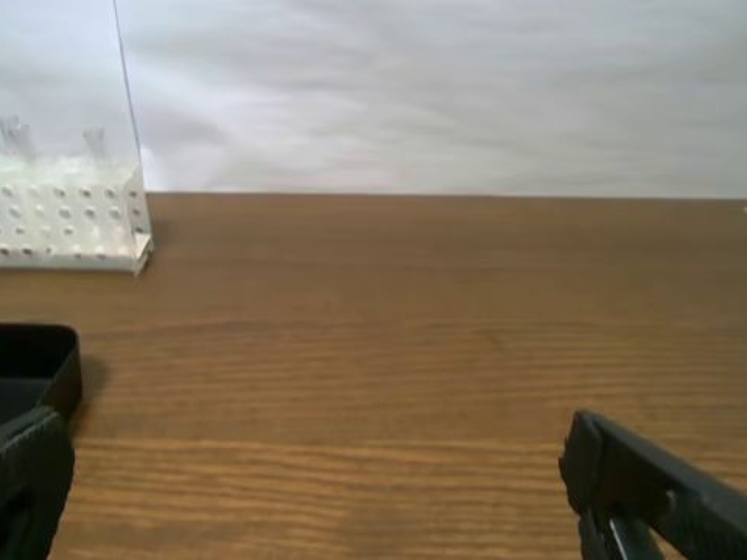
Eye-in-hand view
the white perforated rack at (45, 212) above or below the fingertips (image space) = above
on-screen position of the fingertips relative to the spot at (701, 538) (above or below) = above
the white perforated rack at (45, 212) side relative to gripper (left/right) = left
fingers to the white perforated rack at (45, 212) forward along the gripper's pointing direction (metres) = 0.317
